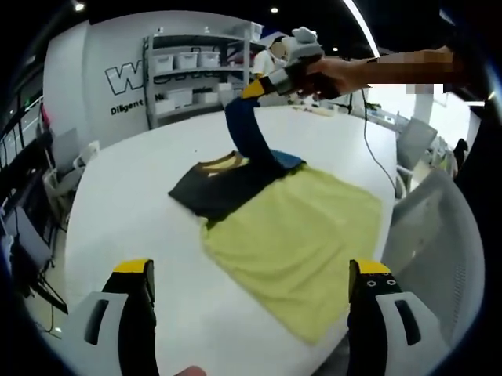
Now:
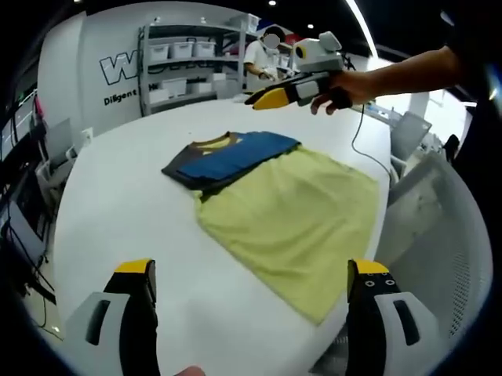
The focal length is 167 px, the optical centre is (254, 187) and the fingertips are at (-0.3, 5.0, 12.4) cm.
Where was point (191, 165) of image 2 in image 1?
[197, 188]
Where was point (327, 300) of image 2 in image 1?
[324, 323]
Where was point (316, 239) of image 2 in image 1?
[317, 264]
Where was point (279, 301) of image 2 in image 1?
[279, 326]
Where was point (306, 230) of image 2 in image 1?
[308, 256]
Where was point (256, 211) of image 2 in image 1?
[259, 237]
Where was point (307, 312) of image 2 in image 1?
[304, 335]
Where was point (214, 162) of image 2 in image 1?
[220, 185]
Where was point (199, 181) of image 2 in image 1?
[205, 206]
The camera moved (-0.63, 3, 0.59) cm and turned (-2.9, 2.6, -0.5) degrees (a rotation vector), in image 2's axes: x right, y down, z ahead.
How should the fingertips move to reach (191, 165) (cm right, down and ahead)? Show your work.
In image 1: (197, 188)
Lens distortion: too large to triangulate
Depth by eye ≈ 32.5 cm
Right of the camera ≈ -12.9 cm
Down from the camera ≈ -4.5 cm
Offset = (right, down, depth) - fingertips = (-12.9, -4.5, 32.5) - (-0.3, 5.0, 12.4) = (-12.6, -9.5, 20.1) cm
Would closing now pinch that exact spot? no
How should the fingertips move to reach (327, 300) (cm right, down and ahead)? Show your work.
In image 1: (324, 323)
Lens distortion: too large to triangulate
Depth by eye ≈ 14.1 cm
Right of the camera ≈ 8.1 cm
Down from the camera ≈ 12.7 cm
Offset = (right, down, depth) - fingertips = (8.1, 12.7, 14.1) - (-0.3, 5.0, 12.4) = (8.4, 7.7, 1.7) cm
Would closing now pinch that exact spot? no
